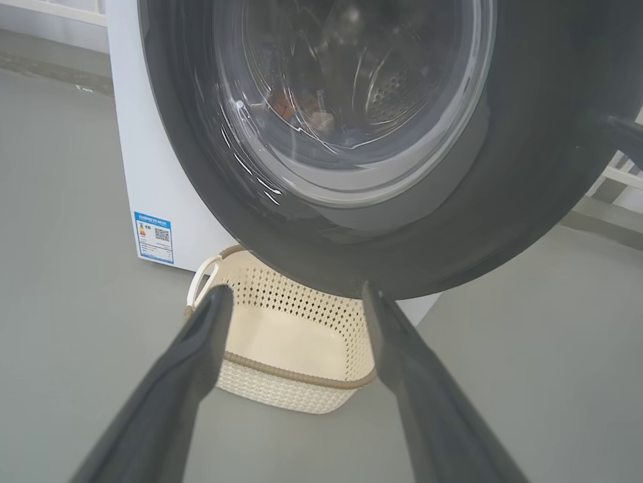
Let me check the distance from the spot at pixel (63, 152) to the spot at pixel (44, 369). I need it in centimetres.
I get 58.5 centimetres.
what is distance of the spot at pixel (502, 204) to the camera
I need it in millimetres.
It's roughly 255 millimetres from the lens.
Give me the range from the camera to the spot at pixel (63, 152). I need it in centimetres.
Around 77.1 centimetres.
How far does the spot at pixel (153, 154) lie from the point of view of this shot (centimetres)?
Roughly 46.1 centimetres from the viewpoint.
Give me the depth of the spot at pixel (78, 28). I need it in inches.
I'd say 38.0 inches.
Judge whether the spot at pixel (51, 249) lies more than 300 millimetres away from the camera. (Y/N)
Y
